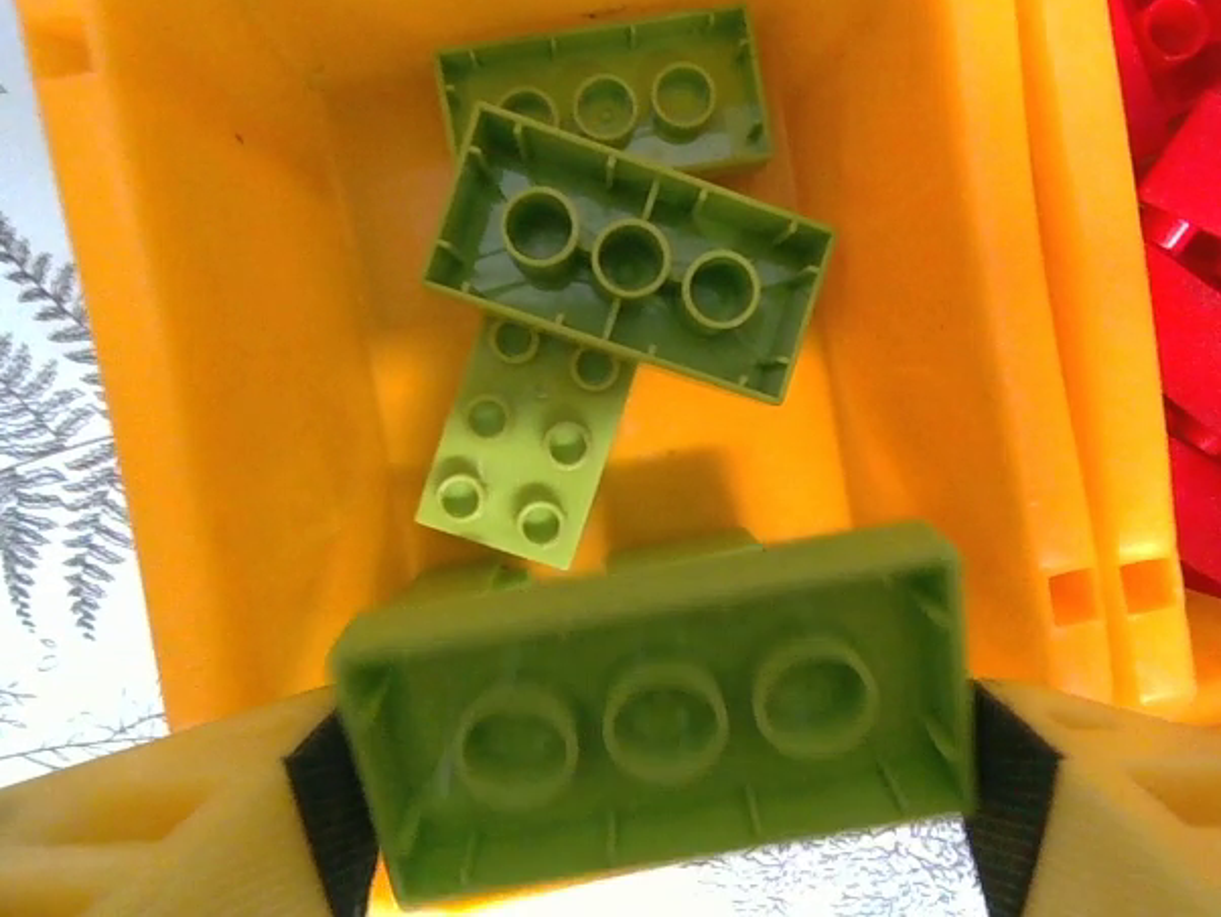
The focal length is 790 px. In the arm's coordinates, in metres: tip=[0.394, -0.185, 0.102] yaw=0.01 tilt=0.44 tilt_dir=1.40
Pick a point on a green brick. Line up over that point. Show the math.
Green brick: at (645, 713)
Where the gripper would land: (671, 720)
Offset right in the picture ~ -0.004 m
Offset up in the picture ~ 0.004 m
Picture right, in the arm's axes = (cos(yaw), sin(yaw)) = (cos(0.01), sin(0.01)) = (1.000, 0.010)
Picture up, in the arm's axes = (-sin(yaw), cos(yaw)) = (-0.010, 1.000)
Move = offset right * picture right + offset up * picture up = -0.004 * (1.000, 0.010) + 0.004 * (-0.010, 1.000) = (-0.004, 0.004) m
Goal = tip + move = (0.394, -0.185) + (-0.004, 0.004) = (0.390, -0.181) m
Distance to move = sqrt((-0.004)**2 + 0.004**2) = 0.006 m
Lined up to begin with (within 0.02 m)? 0.006 < 0.02, so yes
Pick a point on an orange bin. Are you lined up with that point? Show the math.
Orange bin: at (254, 165)
Where the gripper would land: (671, 720)
Offset right in the picture ~ -0.062 m
Offset up in the picture ~ 0.077 m
Picture right, in the arm's axes = (cos(yaw), sin(yaw)) = (cos(0.01), sin(0.01)) = (1.000, 0.010)
Picture up, in the arm's axes = (-sin(yaw), cos(yaw)) = (-0.010, 1.000)
Move = offset right * picture right + offset up * picture up = -0.062 * (1.000, 0.010) + 0.077 * (-0.010, 1.000) = (-0.063, 0.076) m
Goal = tip + move = (0.394, -0.185) + (-0.063, 0.076) = (0.331, -0.109) m
Distance to move = sqrt((-0.063)**2 + 0.076**2) = 0.099 m
Lined up (within 0.02 m)? 0.099 >= 0.02, so no
